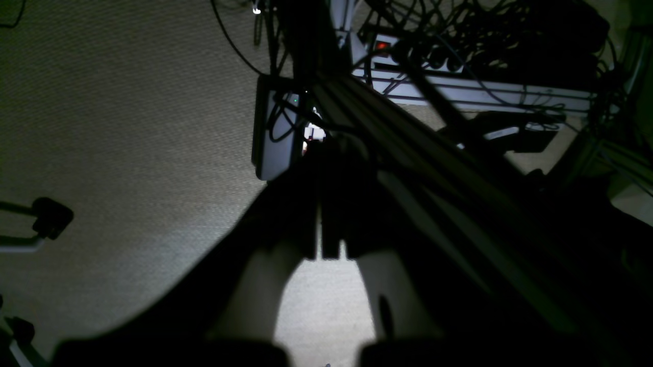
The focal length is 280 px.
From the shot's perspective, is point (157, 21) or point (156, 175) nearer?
point (157, 21)

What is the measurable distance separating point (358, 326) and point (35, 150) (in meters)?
1.04

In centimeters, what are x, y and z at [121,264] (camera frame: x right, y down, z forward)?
(-55.4, 20.5, 72.3)

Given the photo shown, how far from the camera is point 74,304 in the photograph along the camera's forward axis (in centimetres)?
75.5

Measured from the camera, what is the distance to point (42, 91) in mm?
505

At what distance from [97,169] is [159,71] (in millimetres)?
262

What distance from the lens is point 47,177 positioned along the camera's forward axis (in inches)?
22.73

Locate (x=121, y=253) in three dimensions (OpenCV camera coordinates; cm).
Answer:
(-54.1, 17.2, 70.7)

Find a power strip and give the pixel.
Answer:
(383, 58)

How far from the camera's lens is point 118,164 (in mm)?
595

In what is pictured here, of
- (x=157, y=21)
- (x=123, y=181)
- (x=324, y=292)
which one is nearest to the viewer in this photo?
(x=157, y=21)

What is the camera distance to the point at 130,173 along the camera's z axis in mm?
609

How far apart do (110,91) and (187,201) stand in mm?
274

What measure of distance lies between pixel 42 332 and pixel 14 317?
0.280ft

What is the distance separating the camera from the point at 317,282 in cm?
88.0

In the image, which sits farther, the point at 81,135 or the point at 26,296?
the point at 26,296

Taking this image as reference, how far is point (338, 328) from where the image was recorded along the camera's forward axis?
1.02 m

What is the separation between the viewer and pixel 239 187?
68.1cm
